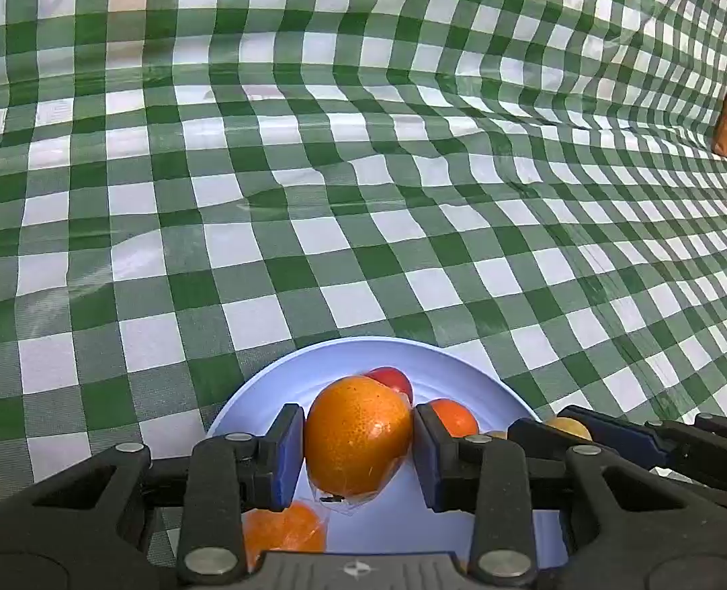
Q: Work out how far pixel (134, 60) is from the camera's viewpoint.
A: The depth is 36.2 centimeters.
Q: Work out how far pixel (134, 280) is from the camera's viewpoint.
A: The depth is 26.6 centimeters.
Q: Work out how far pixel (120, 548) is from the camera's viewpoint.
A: The depth is 5.8 centimeters.
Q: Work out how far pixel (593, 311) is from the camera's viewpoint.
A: The depth is 37.4 centimeters.
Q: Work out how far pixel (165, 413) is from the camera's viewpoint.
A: The depth is 23.3 centimeters.
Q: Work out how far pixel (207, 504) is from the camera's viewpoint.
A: The depth is 7.4 centimeters.
